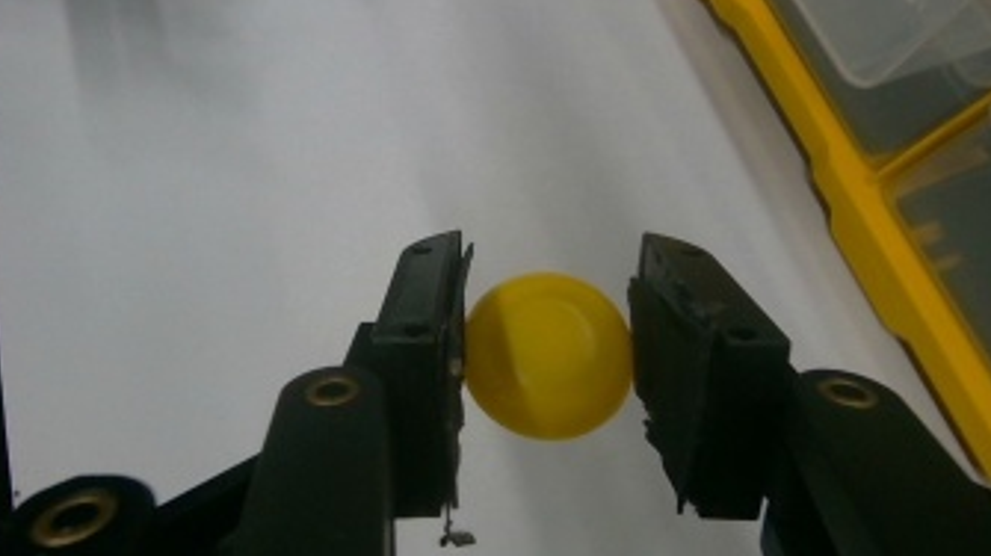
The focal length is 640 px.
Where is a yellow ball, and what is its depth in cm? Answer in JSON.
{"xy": [545, 329], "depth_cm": 8.7}
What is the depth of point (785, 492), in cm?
6.9
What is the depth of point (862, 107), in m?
0.269
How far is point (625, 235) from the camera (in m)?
0.282
